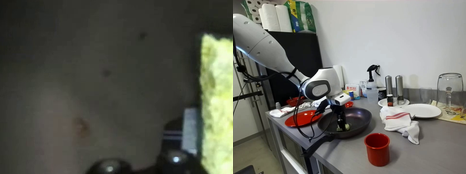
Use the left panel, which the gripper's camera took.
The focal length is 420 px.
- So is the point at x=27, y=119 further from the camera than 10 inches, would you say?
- no
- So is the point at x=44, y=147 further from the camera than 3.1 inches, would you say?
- yes
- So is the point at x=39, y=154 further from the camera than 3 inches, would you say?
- yes
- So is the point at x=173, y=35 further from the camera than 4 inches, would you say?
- yes
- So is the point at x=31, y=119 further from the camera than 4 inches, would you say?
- yes
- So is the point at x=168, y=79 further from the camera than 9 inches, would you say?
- no
